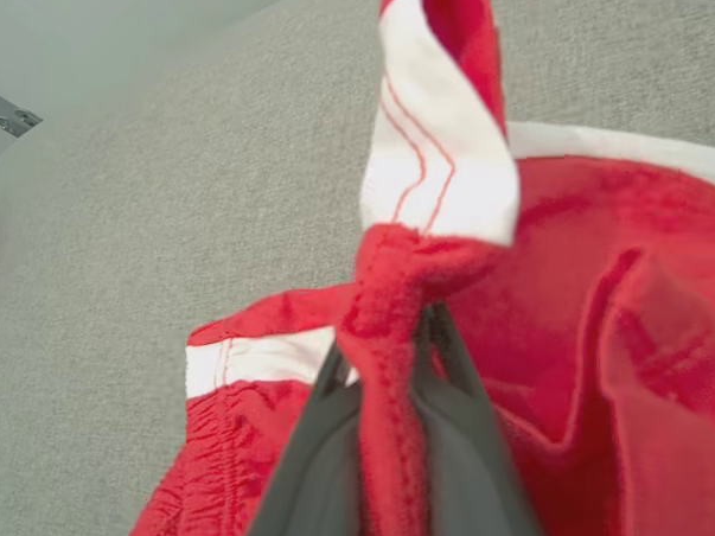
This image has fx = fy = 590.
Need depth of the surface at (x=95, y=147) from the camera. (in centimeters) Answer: 43.5 cm.
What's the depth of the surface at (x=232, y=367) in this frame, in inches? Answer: 7.4 in.
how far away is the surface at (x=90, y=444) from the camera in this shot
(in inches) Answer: 11.2 in.
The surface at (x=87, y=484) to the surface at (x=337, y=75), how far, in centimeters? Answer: 23.1 cm.
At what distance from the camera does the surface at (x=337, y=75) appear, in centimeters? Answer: 29.5 cm.
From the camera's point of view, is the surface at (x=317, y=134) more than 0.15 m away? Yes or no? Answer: Yes.
